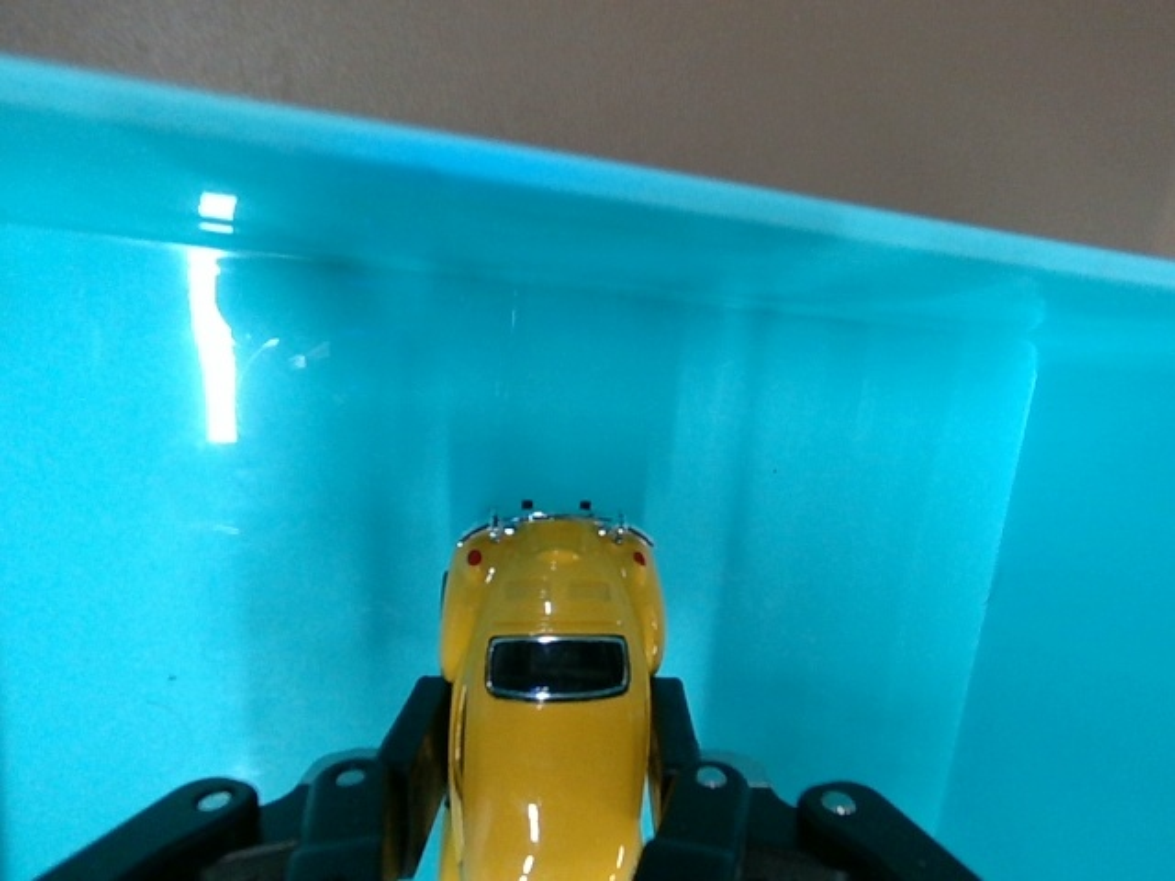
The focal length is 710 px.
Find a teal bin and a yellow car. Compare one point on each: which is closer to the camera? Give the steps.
Teal bin: pixel (303, 340), depth ~ 16.3 cm
Yellow car: pixel (553, 615), depth ~ 13.3 cm
Comparison: 13.3 < 16.3
Answer: yellow car
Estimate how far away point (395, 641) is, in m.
0.189
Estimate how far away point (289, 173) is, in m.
0.087
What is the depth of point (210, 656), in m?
0.176
